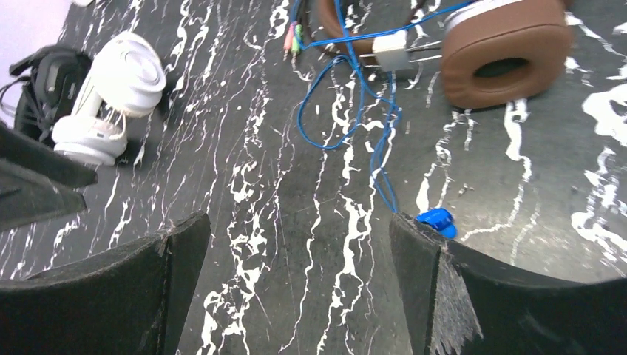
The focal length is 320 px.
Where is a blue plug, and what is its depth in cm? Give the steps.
Position in the image: (436, 218)
Endpoints: (426, 212), (456, 229)
Apparent span = √((456 − 426)² + (229 − 212)²) = 34 px
Actual span ≈ 2.4 cm
Distance from the camera = focal length × actual span ÷ apparent span = 320 × 2.4 ÷ 34 = 22.6 cm
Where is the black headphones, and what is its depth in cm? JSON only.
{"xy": [59, 64], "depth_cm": 46.7}
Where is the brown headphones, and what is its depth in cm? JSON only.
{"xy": [519, 33], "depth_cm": 17.9}
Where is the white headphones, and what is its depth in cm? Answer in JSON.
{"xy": [125, 81], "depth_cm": 37.4}
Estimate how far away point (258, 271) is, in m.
0.302
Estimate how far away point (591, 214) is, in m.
0.201
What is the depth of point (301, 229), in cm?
29.2
